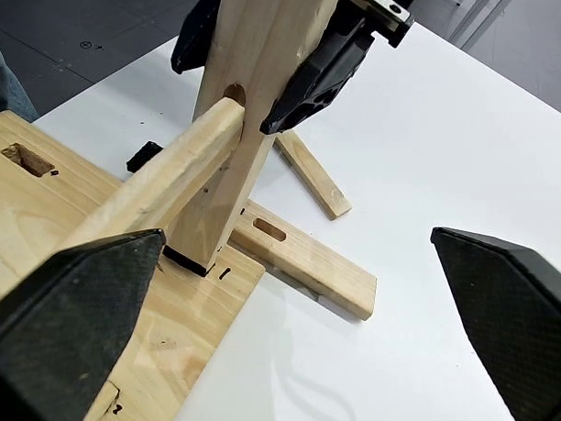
I need to know if the point at x=324, y=151 is closer than 0.2 metres to the camera. Yes or no?
no
Compared with the point at x=81, y=98, is the point at x=83, y=389 closer to the camera? Yes or no?
yes
What is the direct line distance between the point at x=458, y=271 and the point at x=81, y=98?
0.358 metres
Which is the more distant of the point at x=159, y=310 and the point at x=120, y=288?
the point at x=159, y=310
Depth of the point at x=156, y=371 minus depth of the point at x=458, y=271?
0.090 metres
